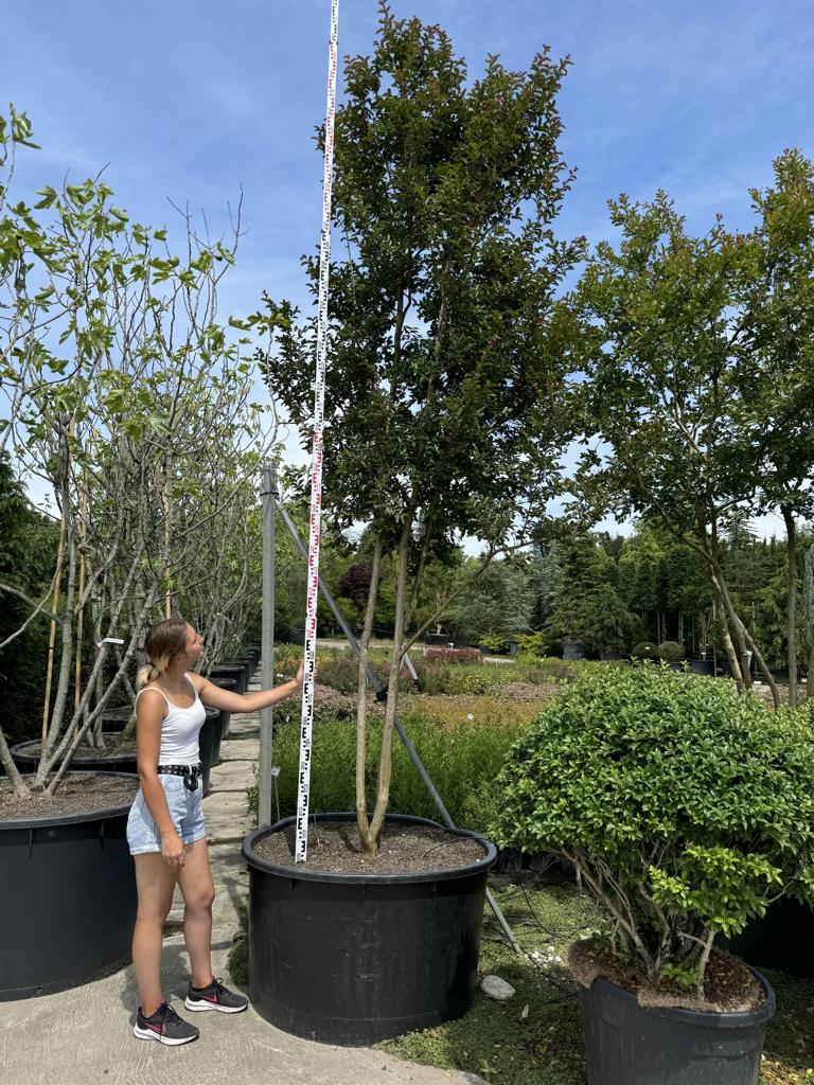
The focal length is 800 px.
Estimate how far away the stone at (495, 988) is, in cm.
349.6
